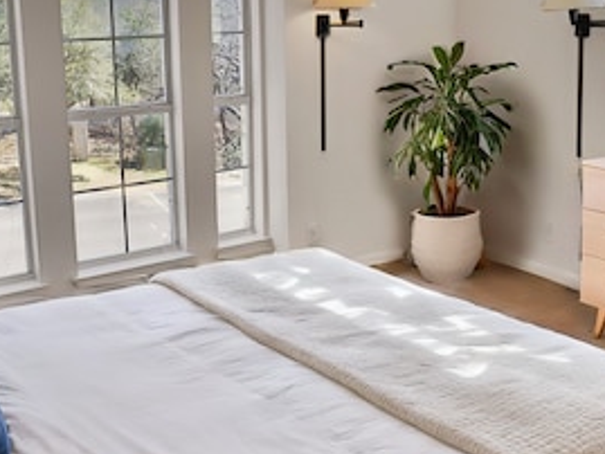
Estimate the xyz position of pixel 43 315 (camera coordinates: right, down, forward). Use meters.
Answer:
(-0.81, 0.27, 2.77)

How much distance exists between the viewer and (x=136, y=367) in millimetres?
2391

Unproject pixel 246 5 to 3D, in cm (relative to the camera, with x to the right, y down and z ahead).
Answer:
(-30, -118, 454)

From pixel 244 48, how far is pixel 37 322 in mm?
2310

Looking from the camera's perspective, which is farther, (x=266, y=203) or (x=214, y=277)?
(x=266, y=203)

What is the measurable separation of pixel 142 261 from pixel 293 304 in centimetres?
186

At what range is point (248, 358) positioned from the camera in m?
2.44

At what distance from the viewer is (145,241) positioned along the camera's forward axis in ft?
14.9

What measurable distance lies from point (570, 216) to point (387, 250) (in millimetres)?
1050

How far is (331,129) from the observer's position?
15.5 ft

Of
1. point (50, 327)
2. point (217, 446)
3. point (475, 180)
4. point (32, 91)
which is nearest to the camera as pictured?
point (217, 446)

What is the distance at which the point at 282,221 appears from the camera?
473 cm

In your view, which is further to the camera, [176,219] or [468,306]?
[176,219]

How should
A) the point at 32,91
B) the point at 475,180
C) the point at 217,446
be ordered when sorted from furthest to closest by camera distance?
1. the point at 475,180
2. the point at 32,91
3. the point at 217,446

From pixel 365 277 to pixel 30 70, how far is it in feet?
6.28

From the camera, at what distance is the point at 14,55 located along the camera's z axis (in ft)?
12.9

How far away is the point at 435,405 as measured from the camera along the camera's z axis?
210cm

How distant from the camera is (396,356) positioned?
2.38 m

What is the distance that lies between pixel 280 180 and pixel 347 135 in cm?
46

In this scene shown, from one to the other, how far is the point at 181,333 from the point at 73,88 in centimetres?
193

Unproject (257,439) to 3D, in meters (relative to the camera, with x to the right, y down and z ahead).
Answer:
(-0.10, 0.47, 2.01)

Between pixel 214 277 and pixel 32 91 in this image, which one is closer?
pixel 214 277

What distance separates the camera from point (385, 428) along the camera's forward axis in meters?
2.06
